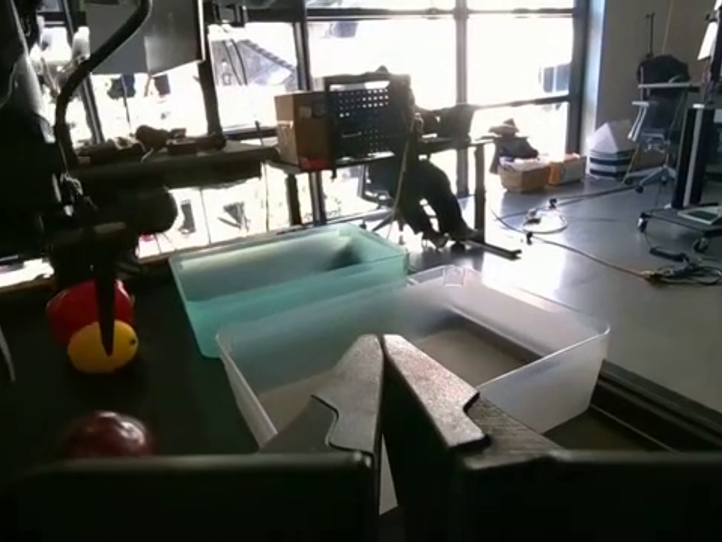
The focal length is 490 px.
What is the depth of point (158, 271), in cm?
76.7
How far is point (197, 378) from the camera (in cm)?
45.9
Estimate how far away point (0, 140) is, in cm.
28.8
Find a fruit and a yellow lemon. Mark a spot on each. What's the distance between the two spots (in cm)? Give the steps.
Fruit: pixel (109, 434), depth ≈ 29.2 cm
Yellow lemon: pixel (92, 360), depth ≈ 47.1 cm
Difference across the image ≈ 10.2 cm
Depth difference = 47.1 - 29.2 = 17.9 cm
Distance = √(difference across the image² + depth difference²) = √(10.2² + 17.9²) = 20.6 cm
